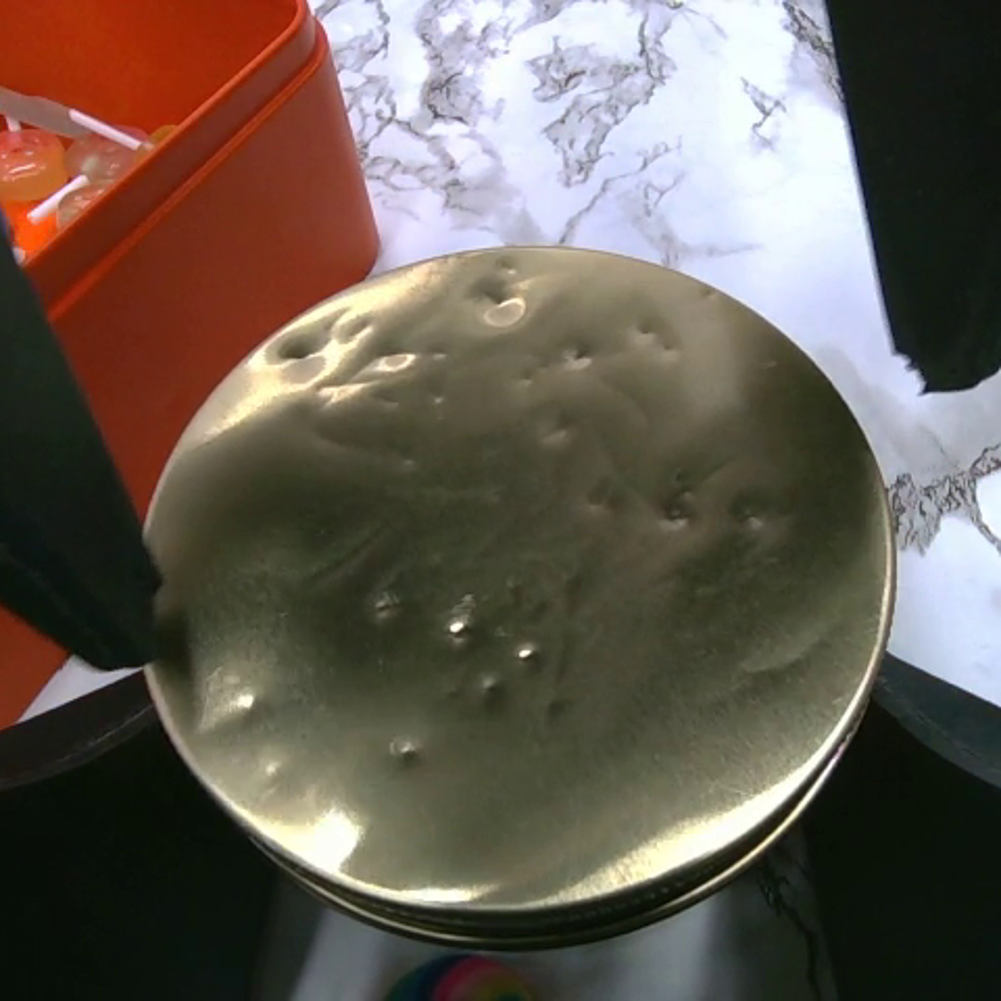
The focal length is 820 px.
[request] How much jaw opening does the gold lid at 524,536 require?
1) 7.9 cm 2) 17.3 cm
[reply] 1
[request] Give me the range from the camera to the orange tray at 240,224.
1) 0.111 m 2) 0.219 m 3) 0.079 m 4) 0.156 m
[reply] 4
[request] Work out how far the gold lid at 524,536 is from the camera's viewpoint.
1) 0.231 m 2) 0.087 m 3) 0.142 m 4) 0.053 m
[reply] 2
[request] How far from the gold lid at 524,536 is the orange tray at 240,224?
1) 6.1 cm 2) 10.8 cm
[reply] 2
